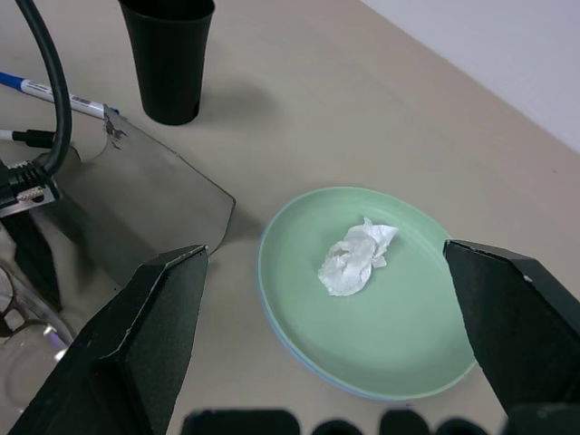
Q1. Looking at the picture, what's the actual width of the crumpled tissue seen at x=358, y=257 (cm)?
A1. Roughly 3.6 cm

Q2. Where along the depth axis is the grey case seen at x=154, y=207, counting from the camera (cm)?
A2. Roughly 30.5 cm

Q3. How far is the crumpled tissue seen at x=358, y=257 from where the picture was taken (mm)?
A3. Roughly 306 mm

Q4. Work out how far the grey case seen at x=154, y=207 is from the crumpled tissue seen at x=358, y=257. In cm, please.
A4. Roughly 18.0 cm

